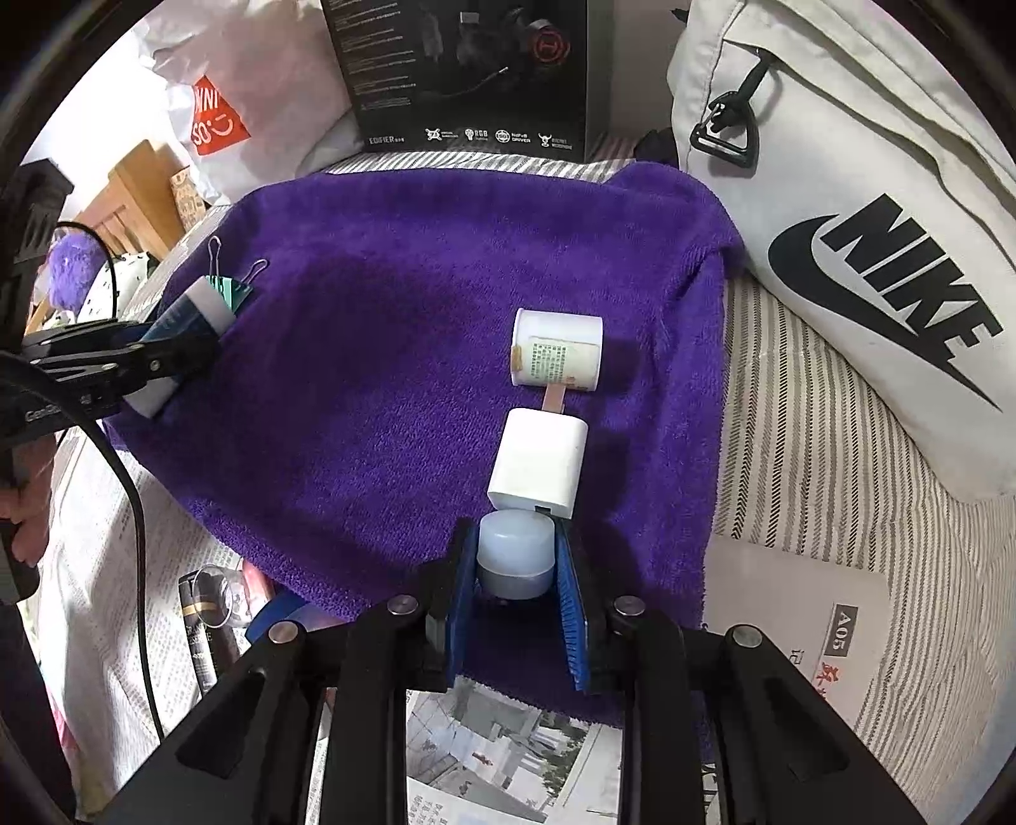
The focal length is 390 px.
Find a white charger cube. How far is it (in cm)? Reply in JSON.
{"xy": [538, 465], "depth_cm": 11.3}
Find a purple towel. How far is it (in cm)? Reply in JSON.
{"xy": [333, 445], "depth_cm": 15.1}
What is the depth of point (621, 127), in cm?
26.6
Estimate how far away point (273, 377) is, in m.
0.169
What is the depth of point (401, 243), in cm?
20.2
